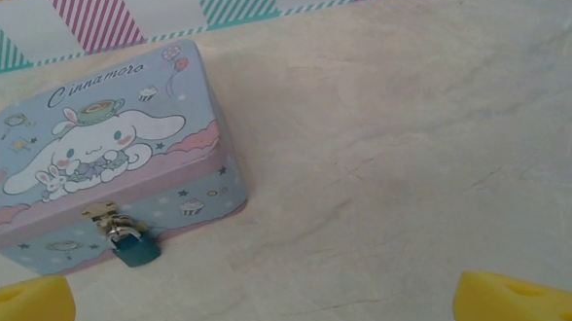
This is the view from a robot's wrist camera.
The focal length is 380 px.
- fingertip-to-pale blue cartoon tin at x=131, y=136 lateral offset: Left by 3.3 inches.
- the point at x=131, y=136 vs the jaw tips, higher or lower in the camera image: Higher.
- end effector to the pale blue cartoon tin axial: 6.4 inches.
